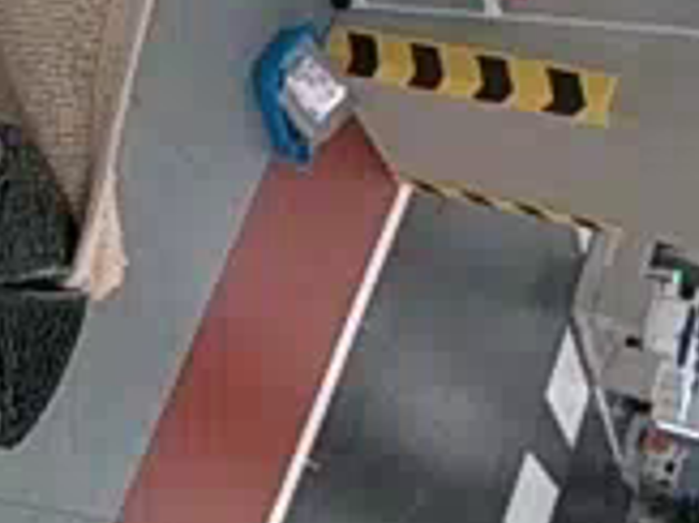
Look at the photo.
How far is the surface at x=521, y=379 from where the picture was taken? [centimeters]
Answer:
574.7 centimeters
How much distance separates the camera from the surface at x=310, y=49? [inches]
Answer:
92.4 inches
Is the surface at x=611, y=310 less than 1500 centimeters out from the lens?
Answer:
yes
